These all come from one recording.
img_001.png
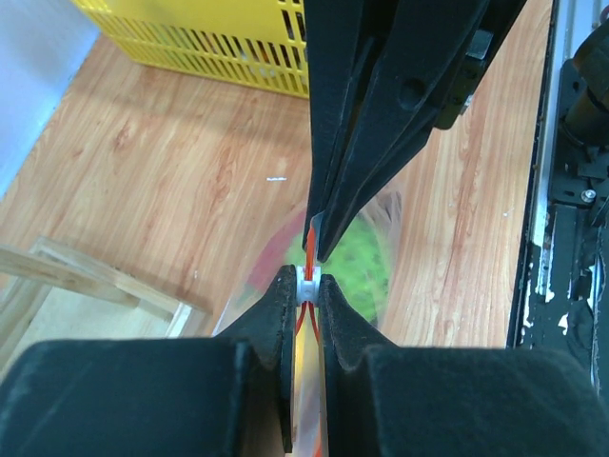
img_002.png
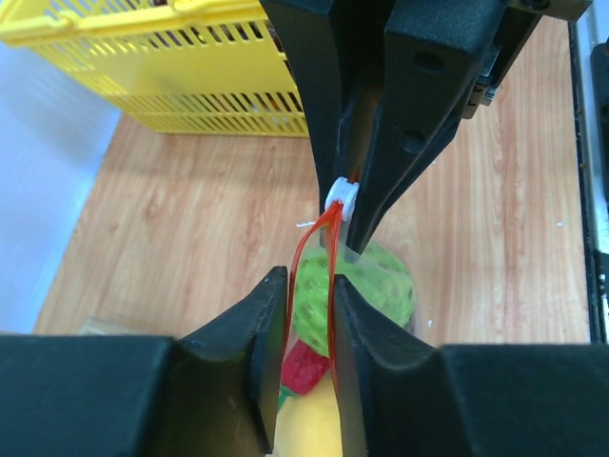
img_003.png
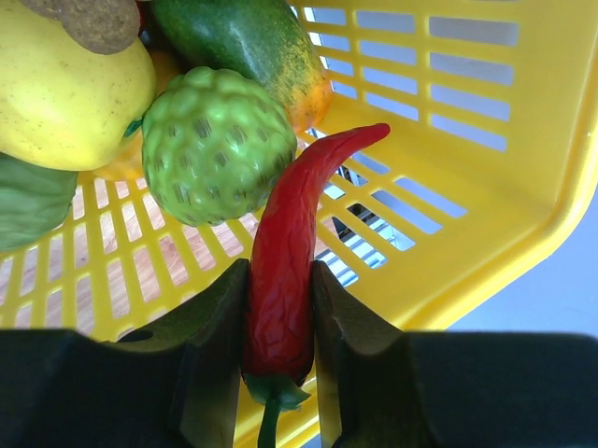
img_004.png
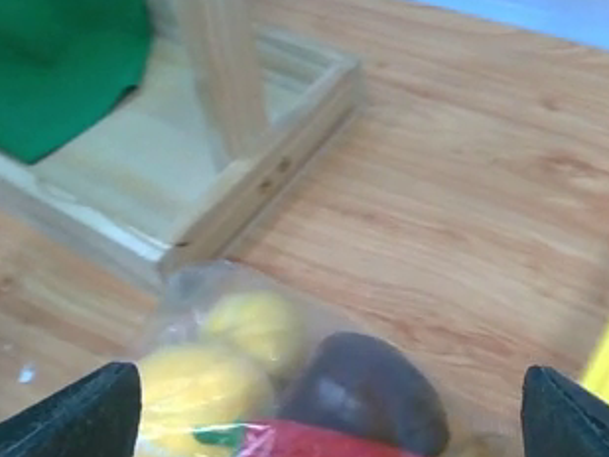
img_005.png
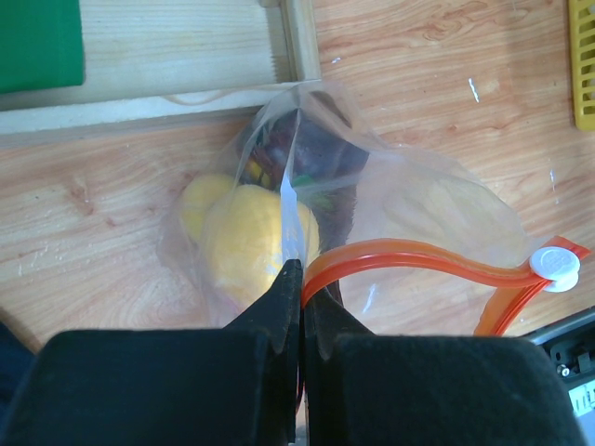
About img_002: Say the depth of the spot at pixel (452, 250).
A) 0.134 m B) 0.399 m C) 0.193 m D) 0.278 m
B
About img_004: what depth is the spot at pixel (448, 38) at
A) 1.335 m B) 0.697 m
B
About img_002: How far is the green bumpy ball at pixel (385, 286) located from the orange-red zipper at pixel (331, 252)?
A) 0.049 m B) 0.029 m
A
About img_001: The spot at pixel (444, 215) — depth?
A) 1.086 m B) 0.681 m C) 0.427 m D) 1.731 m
C
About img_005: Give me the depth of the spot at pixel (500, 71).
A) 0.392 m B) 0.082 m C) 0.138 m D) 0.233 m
A
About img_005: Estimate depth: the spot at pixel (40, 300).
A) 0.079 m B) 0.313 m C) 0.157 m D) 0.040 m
B
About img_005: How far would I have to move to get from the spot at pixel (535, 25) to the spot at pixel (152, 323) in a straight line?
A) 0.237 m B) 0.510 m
B
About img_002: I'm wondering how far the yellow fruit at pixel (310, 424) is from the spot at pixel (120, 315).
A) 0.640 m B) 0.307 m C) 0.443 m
B
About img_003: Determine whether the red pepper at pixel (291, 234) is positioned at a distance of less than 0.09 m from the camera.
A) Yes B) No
B
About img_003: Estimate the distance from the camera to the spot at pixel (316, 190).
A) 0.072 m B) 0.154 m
B
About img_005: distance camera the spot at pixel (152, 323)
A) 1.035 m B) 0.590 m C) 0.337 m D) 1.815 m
C
